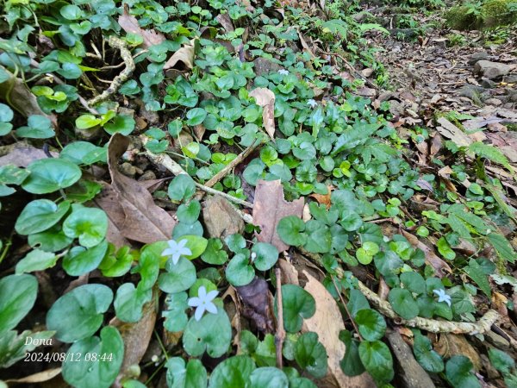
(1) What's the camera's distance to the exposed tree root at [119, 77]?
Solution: 0.239 meters
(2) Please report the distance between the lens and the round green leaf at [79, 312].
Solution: 0.142 meters
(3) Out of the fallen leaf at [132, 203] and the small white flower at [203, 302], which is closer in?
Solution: the small white flower
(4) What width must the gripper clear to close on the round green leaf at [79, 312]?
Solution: 0.030 meters
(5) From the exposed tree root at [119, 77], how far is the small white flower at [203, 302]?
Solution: 0.181 meters
